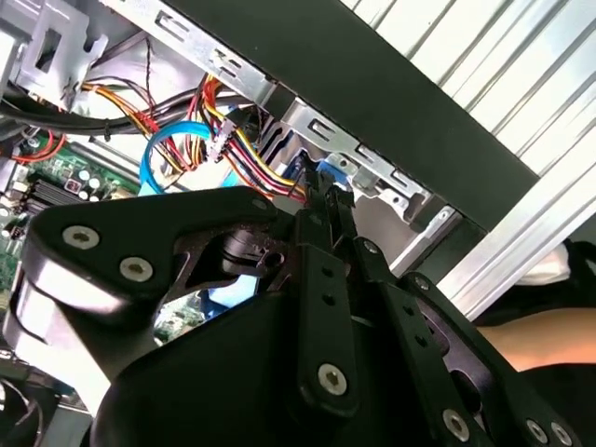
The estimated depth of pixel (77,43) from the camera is 22.7 centimetres.
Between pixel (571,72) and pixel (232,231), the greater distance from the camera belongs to pixel (571,72).
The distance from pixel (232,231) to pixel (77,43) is 20.6 centimetres.
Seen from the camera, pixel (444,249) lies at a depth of 19.3 centimetres.
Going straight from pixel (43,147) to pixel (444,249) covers 29.5 centimetres.
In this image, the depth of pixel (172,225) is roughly 8.3 centimetres.
